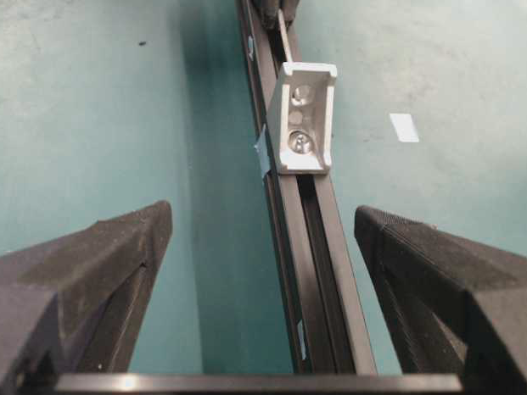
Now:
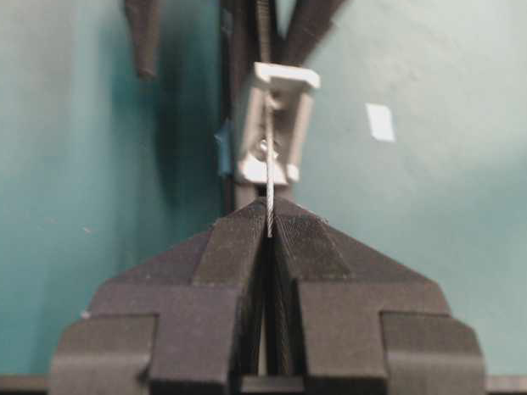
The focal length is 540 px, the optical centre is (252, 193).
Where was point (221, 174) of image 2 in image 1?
[264, 175]
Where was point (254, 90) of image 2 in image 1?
[283, 85]
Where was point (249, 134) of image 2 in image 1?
[283, 127]
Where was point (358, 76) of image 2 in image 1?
[377, 91]
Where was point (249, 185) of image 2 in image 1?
[291, 175]
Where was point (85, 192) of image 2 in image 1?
hidden
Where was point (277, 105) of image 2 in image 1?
[305, 100]
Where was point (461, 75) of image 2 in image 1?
[474, 81]
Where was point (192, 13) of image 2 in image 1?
[220, 52]
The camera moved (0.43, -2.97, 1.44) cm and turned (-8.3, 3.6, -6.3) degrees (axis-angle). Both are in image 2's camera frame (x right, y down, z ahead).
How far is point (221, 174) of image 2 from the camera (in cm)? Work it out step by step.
In image 1: (264, 175)
Lens distortion: small
Without the rotation = (264, 175) rotated by (8.3, -3.6, 6.3) degrees = (236, 95)
Shift in y = 95 - 174 = -79 px
Pixels from centre = 95 - 193 = -98 px
Depth = (focal length * move down - pixels from centre * move ahead) / shift = (540 * (-2.97) - (-98) * 1.44) / (-79) = (-1603.8 - (-141.12)) / (-79) = -1462.68 / (-79) = 18.5 cm
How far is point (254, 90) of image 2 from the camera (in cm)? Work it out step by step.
In image 1: (283, 85)
Lens distortion: small
Without the rotation = (283, 85) rotated by (8.3, -3.6, 6.3) degrees = (266, 4)
Shift in y = 4 - 90 = -86 px
Pixels from centre = 4 - 193 = -189 px
Depth = (focal length * move down - pixels from centre * move ahead) / shift = (540 * (-2.97) - (-189) * 1.44) / (-86) = (-1603.8 - (-272.16)) / (-86) = -1331.64 / (-86) = 15.5 cm
